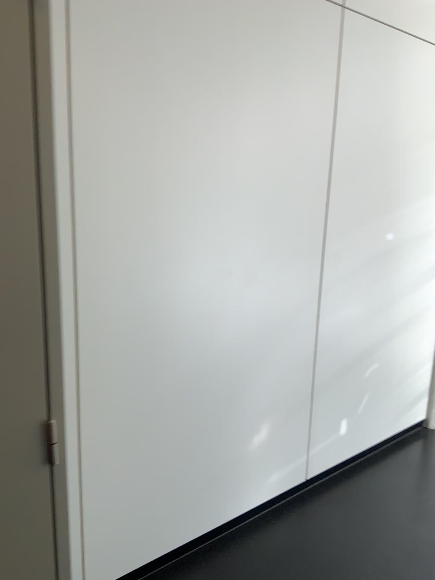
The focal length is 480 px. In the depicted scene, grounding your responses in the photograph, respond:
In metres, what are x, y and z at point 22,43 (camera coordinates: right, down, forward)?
(-0.31, -0.38, 0.75)

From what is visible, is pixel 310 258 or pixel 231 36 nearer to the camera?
pixel 231 36

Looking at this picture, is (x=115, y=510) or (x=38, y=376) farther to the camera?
(x=115, y=510)

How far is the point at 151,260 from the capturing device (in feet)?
5.14

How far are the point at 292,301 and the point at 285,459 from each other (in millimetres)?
755

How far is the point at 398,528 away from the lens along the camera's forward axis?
2.10 meters

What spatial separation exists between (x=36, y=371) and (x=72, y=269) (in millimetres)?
592

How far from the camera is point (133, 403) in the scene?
63.9 inches

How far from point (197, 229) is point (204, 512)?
3.73 feet

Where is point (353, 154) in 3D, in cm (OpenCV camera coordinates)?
(59, -59, 213)

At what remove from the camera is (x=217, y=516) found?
200 centimetres

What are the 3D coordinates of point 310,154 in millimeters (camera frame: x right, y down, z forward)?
(371, -542, 1950)

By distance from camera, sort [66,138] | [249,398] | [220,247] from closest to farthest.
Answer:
[66,138]
[220,247]
[249,398]

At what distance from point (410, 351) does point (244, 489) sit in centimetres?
128

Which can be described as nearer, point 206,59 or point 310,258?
point 206,59

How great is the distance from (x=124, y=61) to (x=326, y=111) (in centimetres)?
92

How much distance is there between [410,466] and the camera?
259cm

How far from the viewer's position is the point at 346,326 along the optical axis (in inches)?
91.9

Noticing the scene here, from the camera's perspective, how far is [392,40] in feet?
7.05

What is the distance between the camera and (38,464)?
897 millimetres

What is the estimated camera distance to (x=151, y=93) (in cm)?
146

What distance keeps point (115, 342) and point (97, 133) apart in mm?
631

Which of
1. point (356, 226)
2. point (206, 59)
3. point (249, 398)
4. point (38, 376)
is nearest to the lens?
point (38, 376)
